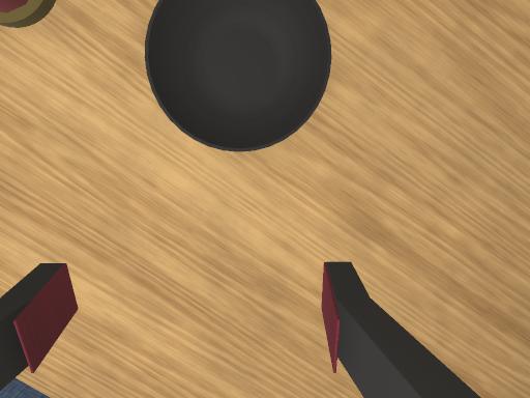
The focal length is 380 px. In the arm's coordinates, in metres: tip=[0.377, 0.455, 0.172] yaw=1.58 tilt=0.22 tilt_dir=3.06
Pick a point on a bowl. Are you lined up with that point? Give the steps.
Bowl: at (238, 67)
Spot straight below the gripper: (238, 184)
Error right in the picture ≈ 0.003 m
Error up in the picture ≈ 0.111 m
Picture right, in the arm's axes = (cos(yaw), sin(yaw)) = (cos(1.58), sin(1.58)) = (-0.009, 1.000)
Picture up, in the arm's axes = (-sin(yaw), cos(yaw)) = (-1.000, -0.009)
Move = error right × picture right + error up × picture up = 0.003 × (-0.009, 1.000) + 0.111 × (-1.000, -0.009) = (-0.111, 0.002) m
New position = tip + move = (0.377, 0.455) + (-0.111, 0.002) = (0.266, 0.457) m
Length of the move = √((-0.111)² + 0.002²) = 0.111 m
Lined up (within 0.02 m)? 0.111 ≥ 0.02, so no
